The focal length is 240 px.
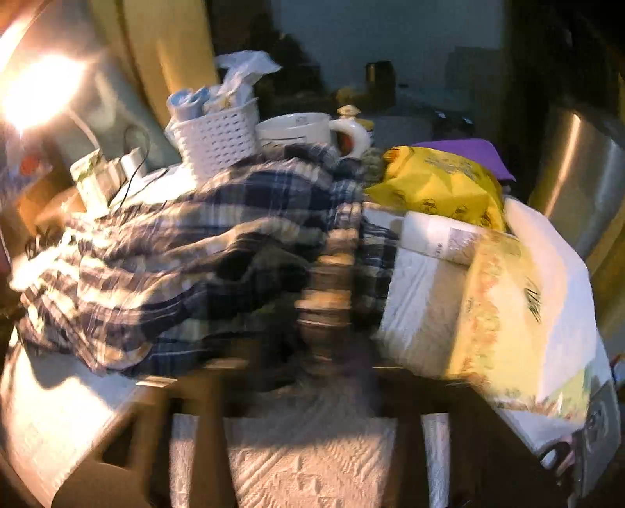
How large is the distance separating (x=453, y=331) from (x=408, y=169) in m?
0.138

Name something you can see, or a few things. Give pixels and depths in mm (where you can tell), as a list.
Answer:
- mug (301, 129): 254 mm
- pants (195, 254)

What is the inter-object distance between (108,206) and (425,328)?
52.6cm

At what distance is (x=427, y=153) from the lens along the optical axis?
195 mm

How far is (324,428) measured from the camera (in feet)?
0.367

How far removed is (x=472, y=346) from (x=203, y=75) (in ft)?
1.416

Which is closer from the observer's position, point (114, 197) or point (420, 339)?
point (420, 339)

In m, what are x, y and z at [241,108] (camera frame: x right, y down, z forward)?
(-0.078, -0.174, 0.235)

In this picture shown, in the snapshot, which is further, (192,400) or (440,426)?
(440,426)

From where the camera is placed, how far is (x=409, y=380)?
69 millimetres

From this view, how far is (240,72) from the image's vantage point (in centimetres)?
25.7

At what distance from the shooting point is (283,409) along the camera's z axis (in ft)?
0.401

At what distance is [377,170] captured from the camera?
0.780 feet

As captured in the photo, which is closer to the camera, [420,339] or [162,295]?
[162,295]

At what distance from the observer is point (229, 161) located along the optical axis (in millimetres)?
279

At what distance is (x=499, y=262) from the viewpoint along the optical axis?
0.110m

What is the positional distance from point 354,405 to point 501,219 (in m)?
0.182

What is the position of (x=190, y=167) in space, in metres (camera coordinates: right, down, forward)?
(-0.157, -0.119, 0.278)
